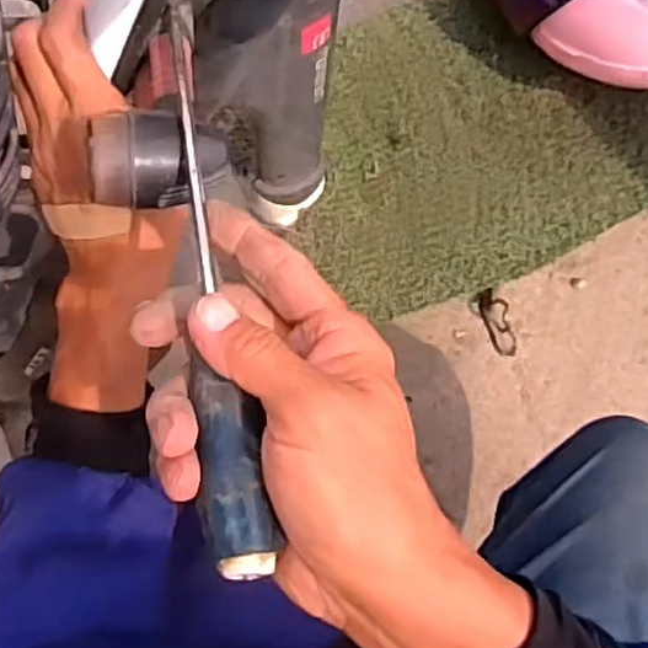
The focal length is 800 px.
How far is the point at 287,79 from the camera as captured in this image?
54.0cm

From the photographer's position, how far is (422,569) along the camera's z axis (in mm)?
272

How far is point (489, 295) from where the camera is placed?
1.04 m

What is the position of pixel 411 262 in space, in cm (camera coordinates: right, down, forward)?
(8.0, -6.0, 78.9)

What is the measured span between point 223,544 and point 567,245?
2.052 ft

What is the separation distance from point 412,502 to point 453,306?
0.80 m

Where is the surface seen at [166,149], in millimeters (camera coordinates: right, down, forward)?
(-73, -80, 356)

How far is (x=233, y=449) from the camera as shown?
290 mm

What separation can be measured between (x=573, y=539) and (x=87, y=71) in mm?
502

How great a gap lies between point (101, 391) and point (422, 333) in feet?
2.22

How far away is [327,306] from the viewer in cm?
31.2

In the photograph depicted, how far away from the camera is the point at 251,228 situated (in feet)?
1.08

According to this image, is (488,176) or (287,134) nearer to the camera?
(287,134)

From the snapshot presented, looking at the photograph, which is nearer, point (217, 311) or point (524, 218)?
point (217, 311)

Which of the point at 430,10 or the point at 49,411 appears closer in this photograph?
the point at 49,411

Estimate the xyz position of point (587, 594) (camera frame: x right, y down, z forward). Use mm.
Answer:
(191, 201, 630)

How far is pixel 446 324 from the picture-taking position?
1057 mm

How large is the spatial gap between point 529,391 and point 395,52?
447mm

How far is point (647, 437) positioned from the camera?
71.3 centimetres

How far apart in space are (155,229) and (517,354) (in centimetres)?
71.1

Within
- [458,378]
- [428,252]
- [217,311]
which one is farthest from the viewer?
[458,378]

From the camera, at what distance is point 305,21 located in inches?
18.73

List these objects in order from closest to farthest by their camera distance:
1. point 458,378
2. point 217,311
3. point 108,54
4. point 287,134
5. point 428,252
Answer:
point 217,311 < point 108,54 < point 287,134 < point 428,252 < point 458,378
